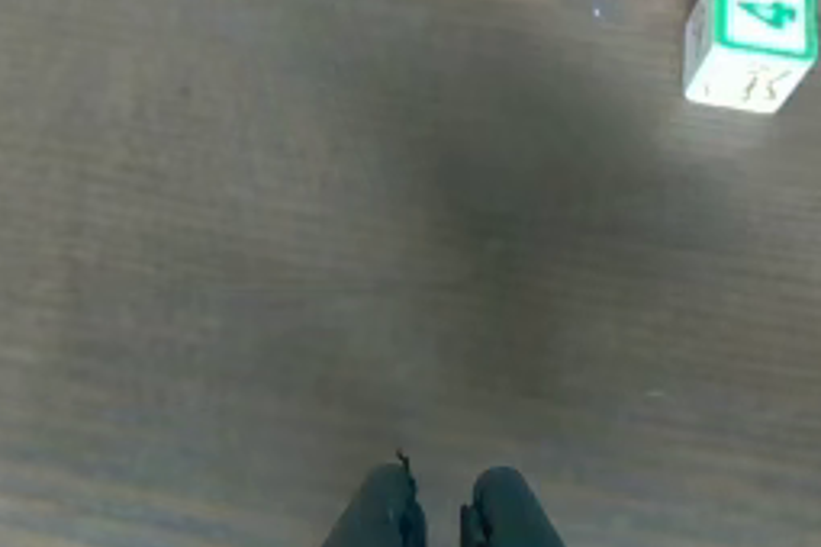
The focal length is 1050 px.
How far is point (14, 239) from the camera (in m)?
0.279
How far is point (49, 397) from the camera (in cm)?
26.2
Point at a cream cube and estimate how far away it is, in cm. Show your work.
Position in the image: (748, 37)
Opposite edges: (686, 29), (816, 50)
Apparent size = sqrt((816 - 686)^2 + (50 - 29)^2) = 132 px
Real size: about 3.7 cm
Distance = focal length * real size / apparent size = 1050 * 3.7 / 132 = 29.4 cm
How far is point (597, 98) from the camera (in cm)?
31.7
